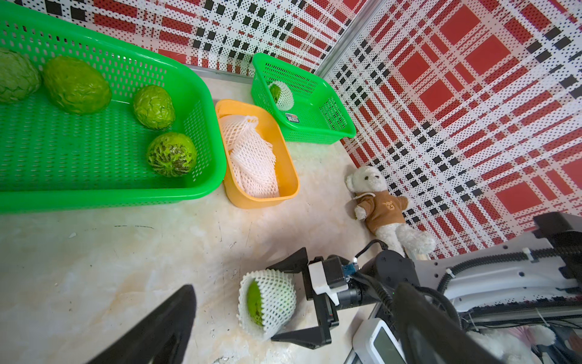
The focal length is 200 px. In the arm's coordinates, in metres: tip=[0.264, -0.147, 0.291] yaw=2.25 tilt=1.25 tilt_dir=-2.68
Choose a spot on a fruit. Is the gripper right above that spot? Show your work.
Fruit: pixel (79, 90)
Going straight down, the gripper lands at: (177, 345)
Offset right in the image ≈ -0.236 m
Offset up in the image ≈ 0.257 m
Image right, in the arm's axes = (cos(yaw), sin(yaw)) = (cos(2.25), sin(2.25)) = (-0.628, 0.778)
Image up, in the arm's axes = (-sin(yaw), cos(yaw)) = (-0.778, -0.628)
Move = offset right · image right + offset up · image up = -0.236 · (-0.628, 0.778) + 0.257 · (-0.778, -0.628) = (-0.052, -0.345) m
Target = tip + move = (0.264, -0.147) + (-0.052, -0.345) = (0.212, -0.492) m
Length of the move = √((-0.052)² + (-0.345)²) = 0.349 m
Lined up (within 0.02 m)? 0.349 ≥ 0.02, so no
